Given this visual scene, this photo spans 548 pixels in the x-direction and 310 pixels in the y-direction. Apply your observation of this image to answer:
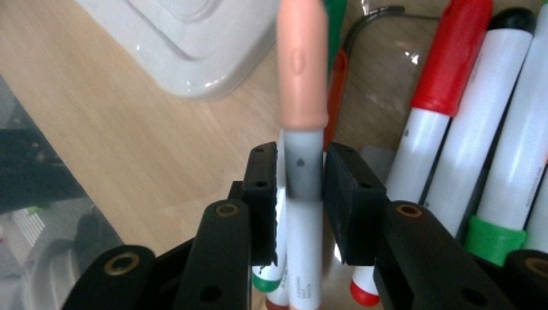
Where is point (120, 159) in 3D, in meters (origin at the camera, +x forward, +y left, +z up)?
(0.195, 0.106, -0.003)

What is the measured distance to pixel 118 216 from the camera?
20.1 centimetres

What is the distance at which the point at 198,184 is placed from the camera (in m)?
0.175

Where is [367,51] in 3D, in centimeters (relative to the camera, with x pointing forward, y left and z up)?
(13.4, -4.5, 5.0)

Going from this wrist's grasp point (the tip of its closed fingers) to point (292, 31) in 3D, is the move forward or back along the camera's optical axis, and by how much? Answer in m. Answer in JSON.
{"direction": "back", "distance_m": 0.028}

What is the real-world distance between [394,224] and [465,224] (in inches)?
2.82

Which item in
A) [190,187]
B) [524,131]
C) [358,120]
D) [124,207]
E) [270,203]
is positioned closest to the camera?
[270,203]

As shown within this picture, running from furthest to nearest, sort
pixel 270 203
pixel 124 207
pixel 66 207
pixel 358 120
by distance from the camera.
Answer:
1. pixel 66 207
2. pixel 124 207
3. pixel 358 120
4. pixel 270 203

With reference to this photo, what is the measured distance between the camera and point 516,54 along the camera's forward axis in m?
0.100

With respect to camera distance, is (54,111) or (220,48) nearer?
(220,48)

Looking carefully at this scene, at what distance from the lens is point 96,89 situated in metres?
0.198

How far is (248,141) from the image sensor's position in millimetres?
161

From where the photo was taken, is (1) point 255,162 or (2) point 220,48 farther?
(2) point 220,48

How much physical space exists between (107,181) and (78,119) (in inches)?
2.07

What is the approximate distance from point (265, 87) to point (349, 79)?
0.045m

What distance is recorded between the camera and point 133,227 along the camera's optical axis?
197 millimetres

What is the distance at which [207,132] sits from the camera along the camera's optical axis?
0.170 meters

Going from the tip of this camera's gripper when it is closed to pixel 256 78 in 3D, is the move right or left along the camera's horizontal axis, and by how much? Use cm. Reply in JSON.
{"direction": "left", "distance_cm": 1.8}

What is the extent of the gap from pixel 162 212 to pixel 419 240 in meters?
0.166

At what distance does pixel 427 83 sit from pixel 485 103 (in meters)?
0.022

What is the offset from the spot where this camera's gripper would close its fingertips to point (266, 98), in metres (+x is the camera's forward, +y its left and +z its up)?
(0.042, 0.012, 0.037)

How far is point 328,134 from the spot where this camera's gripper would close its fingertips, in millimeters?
34

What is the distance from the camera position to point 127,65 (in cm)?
18.6

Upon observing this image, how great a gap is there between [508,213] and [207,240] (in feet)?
0.361

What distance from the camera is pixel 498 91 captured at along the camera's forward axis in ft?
0.337

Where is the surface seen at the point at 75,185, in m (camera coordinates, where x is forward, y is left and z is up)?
(0.214, 0.152, -0.024)

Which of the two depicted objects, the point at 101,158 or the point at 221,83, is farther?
the point at 101,158
